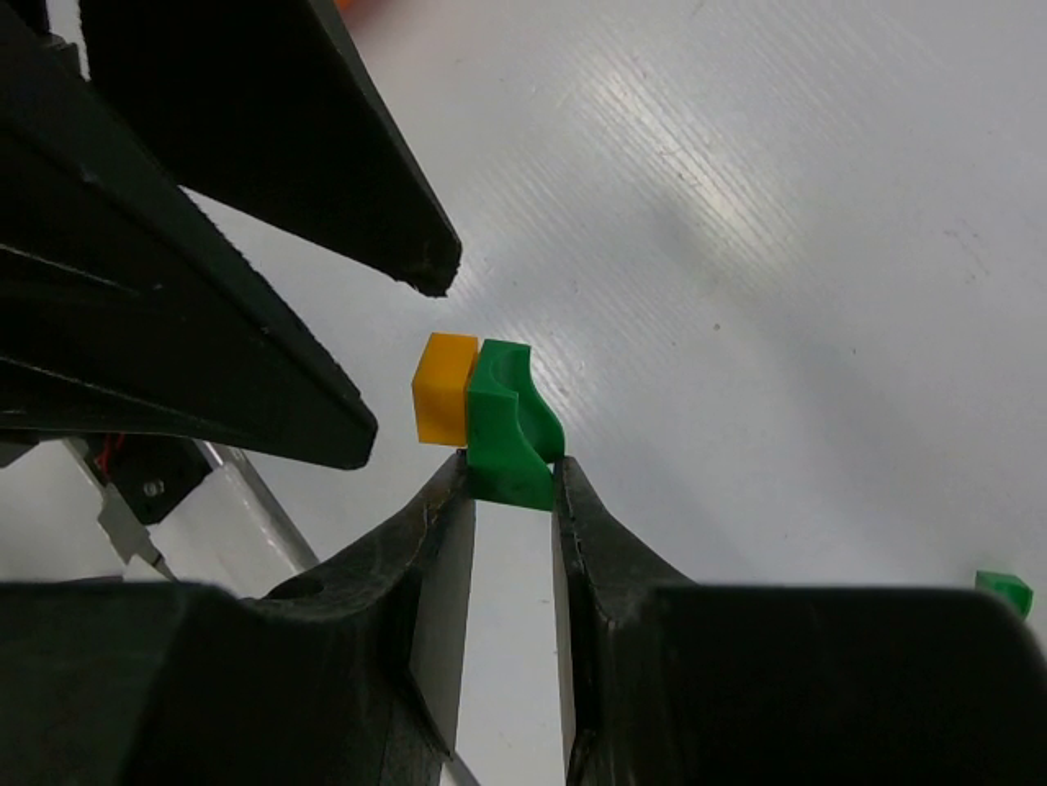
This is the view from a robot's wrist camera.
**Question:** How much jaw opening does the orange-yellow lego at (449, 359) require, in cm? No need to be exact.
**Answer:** 1 centimeter

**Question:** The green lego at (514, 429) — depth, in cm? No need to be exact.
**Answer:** 12 centimeters

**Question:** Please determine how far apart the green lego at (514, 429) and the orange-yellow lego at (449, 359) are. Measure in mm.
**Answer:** 18 millimeters

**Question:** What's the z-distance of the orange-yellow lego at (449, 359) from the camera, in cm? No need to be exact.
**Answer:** 12 centimeters

